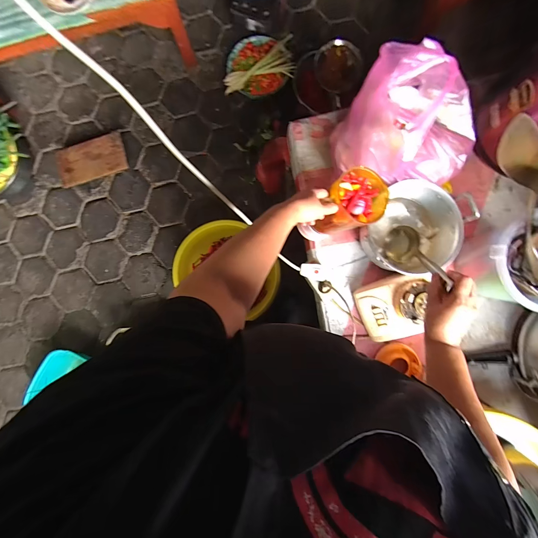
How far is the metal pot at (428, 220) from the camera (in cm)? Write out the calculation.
Edges: (439, 186), (385, 269)
Real size ≈ 24.6 cm
Apparent size = √((439 − 385)² + (269 − 186)²) = 99 px
Focal length ≈ 270 px
Depth = focal length × real size / apparent size = 270 × 24.6 / 99 = 67.1 cm
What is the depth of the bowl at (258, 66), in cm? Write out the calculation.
Edges: (227, 66), (295, 66)
Real size ≈ 30.6 cm
Apparent size = 295 − 227 = 68 px
Depth = focal length × real size / apparent size = 270 × 30.6 / 68 = 121.5 cm
